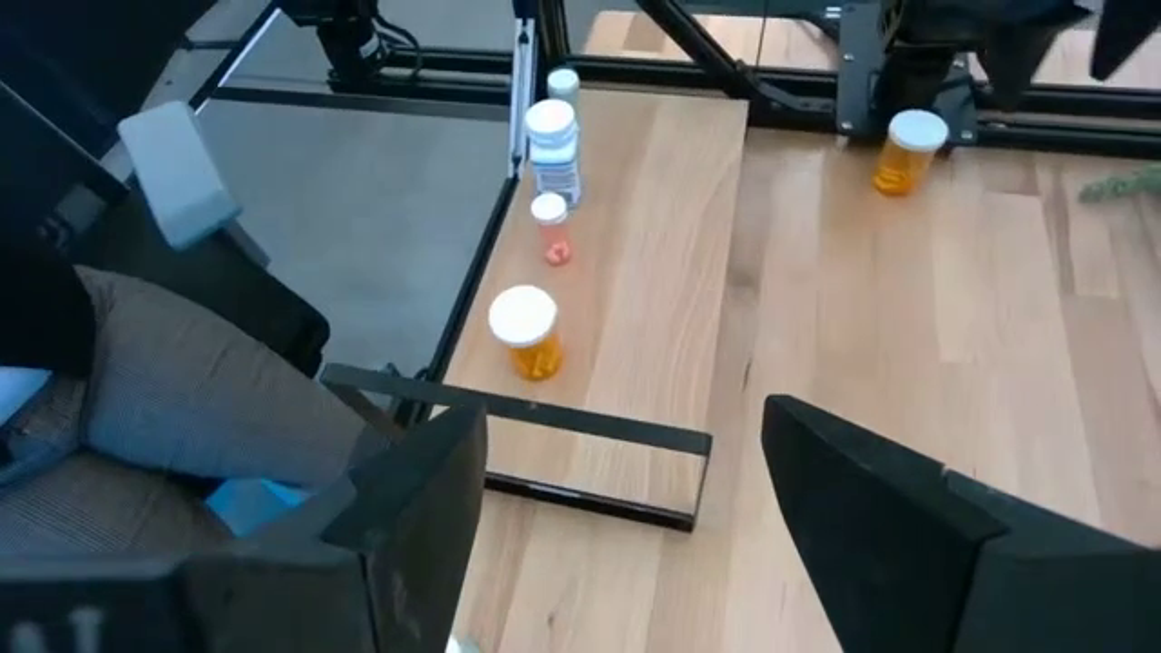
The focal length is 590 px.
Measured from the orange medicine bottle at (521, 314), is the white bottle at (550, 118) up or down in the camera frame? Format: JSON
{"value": "up"}

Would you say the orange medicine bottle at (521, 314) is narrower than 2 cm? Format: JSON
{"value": false}

